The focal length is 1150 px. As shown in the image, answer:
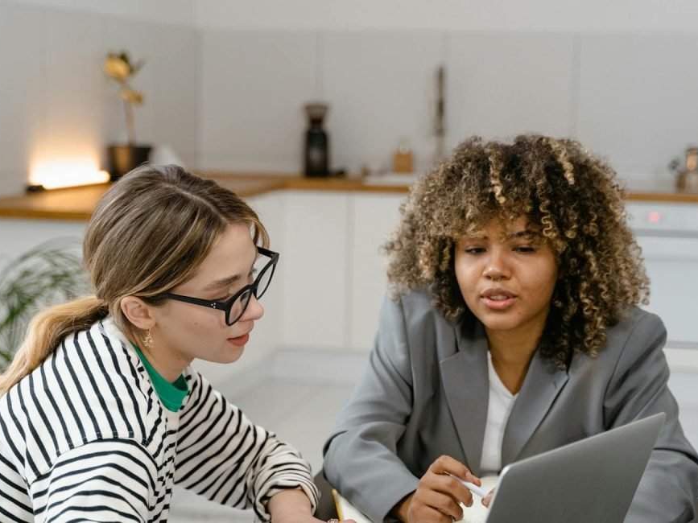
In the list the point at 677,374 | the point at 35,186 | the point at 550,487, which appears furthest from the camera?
the point at 677,374

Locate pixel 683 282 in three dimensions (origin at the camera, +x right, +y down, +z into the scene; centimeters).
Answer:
(131, 8, 454)

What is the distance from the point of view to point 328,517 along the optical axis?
4.87 feet

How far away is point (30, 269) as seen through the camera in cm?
341

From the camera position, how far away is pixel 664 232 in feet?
14.7

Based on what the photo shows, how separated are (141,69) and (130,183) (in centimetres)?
361

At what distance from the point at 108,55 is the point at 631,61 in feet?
7.33

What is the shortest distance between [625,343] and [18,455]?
0.87 metres

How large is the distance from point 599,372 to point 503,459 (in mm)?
185

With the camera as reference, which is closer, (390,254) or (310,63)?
(390,254)

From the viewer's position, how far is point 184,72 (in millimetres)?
5227

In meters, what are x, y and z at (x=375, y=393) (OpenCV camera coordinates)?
(0.04, 0.19, 1.69)

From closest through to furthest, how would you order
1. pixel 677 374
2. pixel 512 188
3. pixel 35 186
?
pixel 512 188 → pixel 35 186 → pixel 677 374

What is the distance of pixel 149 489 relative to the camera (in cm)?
114

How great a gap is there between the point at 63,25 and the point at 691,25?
8.67 feet

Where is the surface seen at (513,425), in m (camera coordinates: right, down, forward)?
(0.23, 0.23, 1.63)

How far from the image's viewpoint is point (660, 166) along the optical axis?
5033mm

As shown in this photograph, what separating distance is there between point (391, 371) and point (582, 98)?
358 cm

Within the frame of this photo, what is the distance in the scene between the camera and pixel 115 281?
1250mm

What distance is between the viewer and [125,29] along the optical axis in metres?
4.60

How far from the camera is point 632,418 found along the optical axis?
160 centimetres

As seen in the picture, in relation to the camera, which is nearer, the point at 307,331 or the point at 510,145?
the point at 510,145

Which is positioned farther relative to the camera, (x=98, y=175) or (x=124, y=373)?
(x=98, y=175)
